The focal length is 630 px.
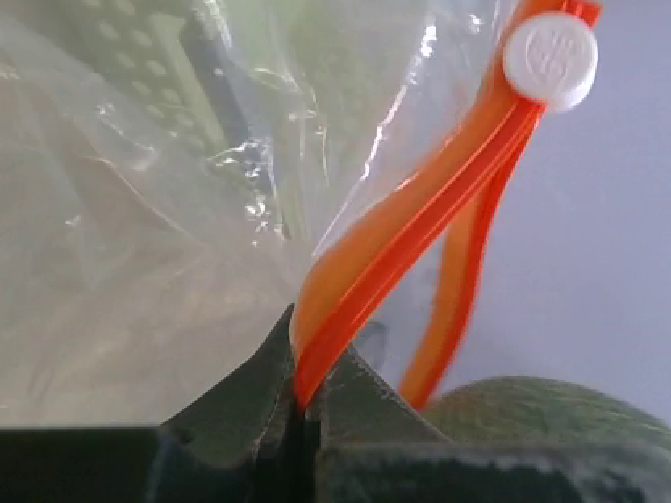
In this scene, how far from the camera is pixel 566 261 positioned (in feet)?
2.30

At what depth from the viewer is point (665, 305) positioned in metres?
0.67

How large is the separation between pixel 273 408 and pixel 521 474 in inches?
2.26

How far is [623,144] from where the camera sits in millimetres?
666

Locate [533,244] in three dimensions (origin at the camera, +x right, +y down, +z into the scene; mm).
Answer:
(225, -9, 713)

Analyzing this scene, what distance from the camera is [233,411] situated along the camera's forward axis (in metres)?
0.09

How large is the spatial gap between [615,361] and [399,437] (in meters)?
0.69

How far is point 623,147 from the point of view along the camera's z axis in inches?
26.23

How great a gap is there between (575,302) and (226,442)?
0.69 meters

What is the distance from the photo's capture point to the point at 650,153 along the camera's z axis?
65.8 centimetres

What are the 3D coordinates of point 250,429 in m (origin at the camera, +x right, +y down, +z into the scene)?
(-0.010, 0.022, 0.079)

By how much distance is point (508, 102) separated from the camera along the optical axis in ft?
0.40

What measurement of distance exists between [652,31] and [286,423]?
0.70m

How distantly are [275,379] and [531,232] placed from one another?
657mm

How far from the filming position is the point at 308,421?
87 mm

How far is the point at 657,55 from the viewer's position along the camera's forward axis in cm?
64.2

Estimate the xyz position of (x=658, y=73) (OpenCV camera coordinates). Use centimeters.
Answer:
(34.3, -18.9, 64.4)
